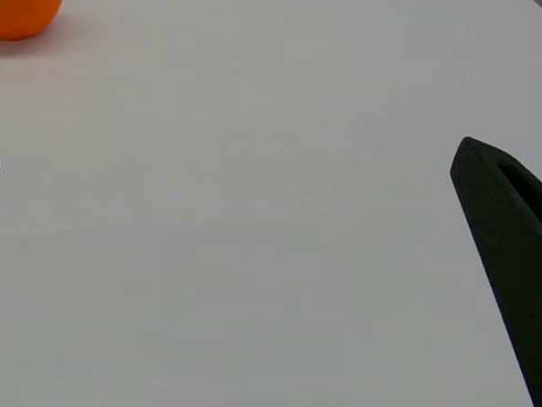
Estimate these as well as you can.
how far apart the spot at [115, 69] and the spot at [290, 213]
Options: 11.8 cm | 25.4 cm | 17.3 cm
17.3 cm
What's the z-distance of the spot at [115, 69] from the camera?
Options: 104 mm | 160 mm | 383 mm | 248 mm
383 mm
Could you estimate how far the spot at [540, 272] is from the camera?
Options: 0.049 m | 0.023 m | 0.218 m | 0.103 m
0.103 m
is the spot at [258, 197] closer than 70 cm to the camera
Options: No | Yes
Yes
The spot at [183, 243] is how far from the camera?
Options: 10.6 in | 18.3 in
10.6 in
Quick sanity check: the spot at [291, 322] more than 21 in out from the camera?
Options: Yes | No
No
